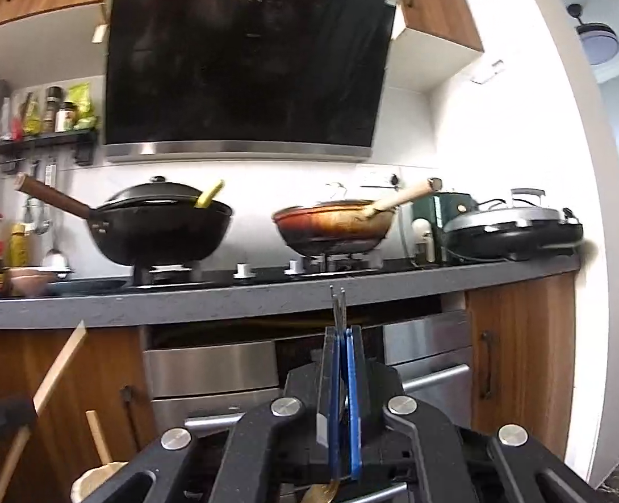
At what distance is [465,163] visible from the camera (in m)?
1.176

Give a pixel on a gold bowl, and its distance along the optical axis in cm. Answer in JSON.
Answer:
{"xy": [322, 495], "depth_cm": 17.6}

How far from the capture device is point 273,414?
3.12 inches

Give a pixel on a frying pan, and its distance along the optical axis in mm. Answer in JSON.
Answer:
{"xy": [333, 222], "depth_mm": 784}

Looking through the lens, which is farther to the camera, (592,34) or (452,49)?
(592,34)

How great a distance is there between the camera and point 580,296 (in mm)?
745

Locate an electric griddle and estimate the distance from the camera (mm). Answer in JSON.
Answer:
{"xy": [514, 228], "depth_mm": 646}

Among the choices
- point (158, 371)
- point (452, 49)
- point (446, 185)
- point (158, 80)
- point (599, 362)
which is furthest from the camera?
point (446, 185)

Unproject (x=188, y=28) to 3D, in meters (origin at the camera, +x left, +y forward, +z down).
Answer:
(0.361, 0.816, -0.639)

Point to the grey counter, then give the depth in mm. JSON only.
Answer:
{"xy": [253, 296], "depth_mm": 493}

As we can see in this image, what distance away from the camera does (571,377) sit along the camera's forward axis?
74.5cm

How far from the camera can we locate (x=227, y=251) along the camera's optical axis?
108.1cm

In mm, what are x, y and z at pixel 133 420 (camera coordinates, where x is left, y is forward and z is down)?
(271, 436, 252)

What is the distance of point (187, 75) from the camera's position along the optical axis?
2.929ft

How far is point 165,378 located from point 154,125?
0.777 m

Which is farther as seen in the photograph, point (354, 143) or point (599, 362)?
point (354, 143)

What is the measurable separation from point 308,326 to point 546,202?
69.5 cm

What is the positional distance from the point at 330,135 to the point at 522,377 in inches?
36.30

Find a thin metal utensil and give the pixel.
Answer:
(338, 305)

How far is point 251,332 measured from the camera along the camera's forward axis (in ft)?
1.818

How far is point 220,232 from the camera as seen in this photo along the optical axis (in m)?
0.772

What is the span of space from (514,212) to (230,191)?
831 mm

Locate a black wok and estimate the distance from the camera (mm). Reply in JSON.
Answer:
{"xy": [162, 228], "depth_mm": 650}
